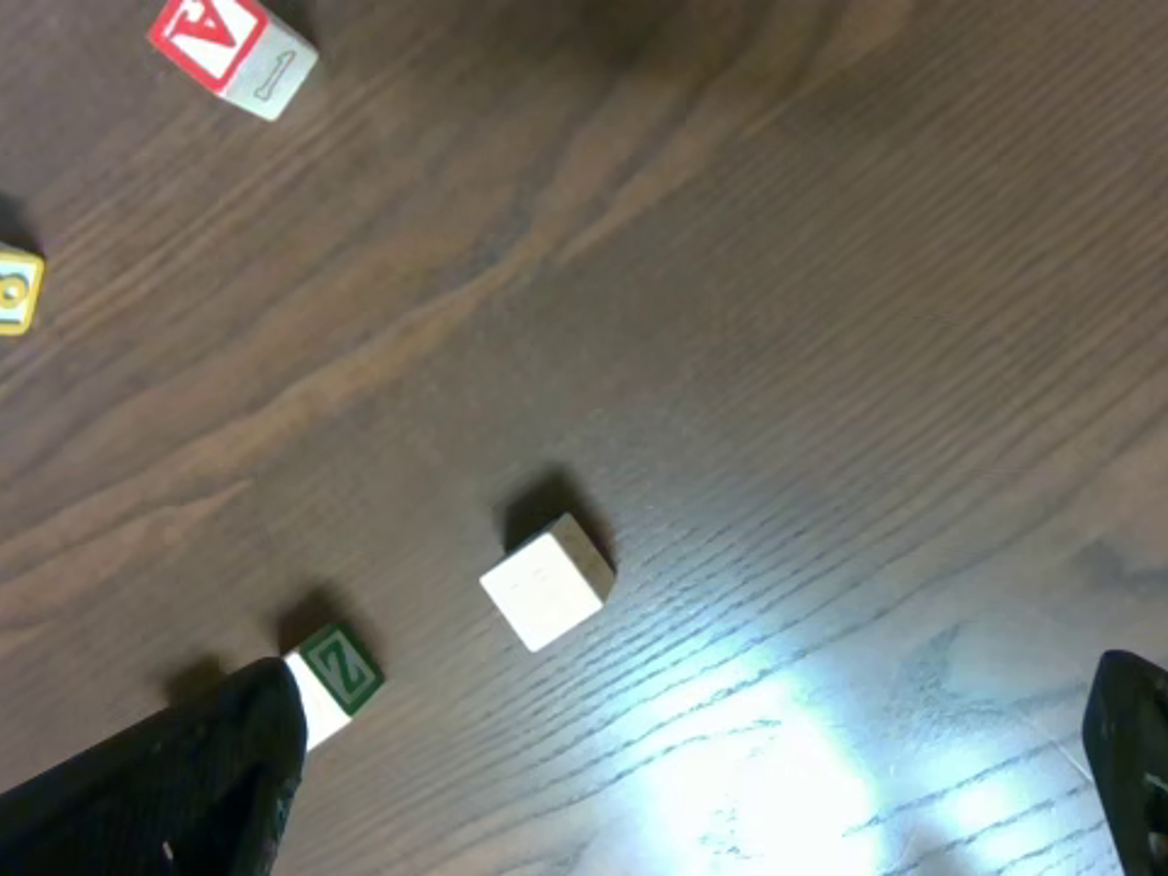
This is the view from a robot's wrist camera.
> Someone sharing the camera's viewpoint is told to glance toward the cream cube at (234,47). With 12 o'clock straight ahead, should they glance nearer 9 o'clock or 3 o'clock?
9 o'clock
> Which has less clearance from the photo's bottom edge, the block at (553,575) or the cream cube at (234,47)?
the block
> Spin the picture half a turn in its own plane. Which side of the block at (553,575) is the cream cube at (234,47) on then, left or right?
right
